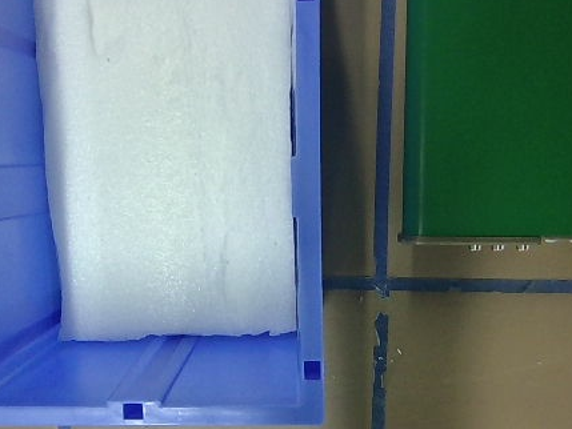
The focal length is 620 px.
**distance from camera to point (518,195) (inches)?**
Roughly 14.7 in

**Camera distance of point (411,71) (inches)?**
Roughly 14.8 in

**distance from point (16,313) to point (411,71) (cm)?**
Roughly 28.2 cm

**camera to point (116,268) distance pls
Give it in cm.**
Roughly 41.7 cm

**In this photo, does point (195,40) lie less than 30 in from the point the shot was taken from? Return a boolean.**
True

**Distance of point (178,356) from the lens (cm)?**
Roughly 39.0 cm

